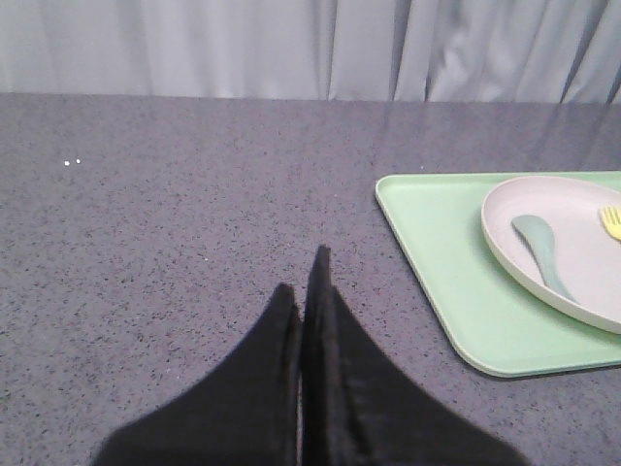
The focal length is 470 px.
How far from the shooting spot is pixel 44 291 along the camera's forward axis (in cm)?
37.9

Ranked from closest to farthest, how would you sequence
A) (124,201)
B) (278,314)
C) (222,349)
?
1. (278,314)
2. (222,349)
3. (124,201)

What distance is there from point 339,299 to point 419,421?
43mm

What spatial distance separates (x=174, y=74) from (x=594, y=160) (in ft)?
2.000

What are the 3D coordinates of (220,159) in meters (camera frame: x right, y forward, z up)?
(-0.109, 0.575, 0.062)

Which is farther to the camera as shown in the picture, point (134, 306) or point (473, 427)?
point (134, 306)

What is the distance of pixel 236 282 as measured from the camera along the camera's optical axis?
16.09 inches

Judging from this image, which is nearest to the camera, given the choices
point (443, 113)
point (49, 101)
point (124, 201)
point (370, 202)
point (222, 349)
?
point (222, 349)

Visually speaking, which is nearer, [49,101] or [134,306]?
[134,306]

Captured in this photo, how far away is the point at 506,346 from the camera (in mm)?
377

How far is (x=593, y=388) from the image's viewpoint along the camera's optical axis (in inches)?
14.03

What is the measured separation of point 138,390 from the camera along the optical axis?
1.044ft

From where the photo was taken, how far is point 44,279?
0.391 metres

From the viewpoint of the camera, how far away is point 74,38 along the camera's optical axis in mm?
631

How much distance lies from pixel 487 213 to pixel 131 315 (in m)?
0.350

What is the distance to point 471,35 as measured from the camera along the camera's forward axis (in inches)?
29.11

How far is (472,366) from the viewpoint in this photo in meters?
0.362

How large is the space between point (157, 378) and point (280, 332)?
27.2 centimetres

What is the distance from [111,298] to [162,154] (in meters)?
0.235

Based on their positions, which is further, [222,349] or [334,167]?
[334,167]

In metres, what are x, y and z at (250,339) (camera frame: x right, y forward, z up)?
(-0.011, 0.088, -0.024)

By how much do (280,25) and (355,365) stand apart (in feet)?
2.192

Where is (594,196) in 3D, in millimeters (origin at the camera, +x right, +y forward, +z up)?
(321, 544, 17)
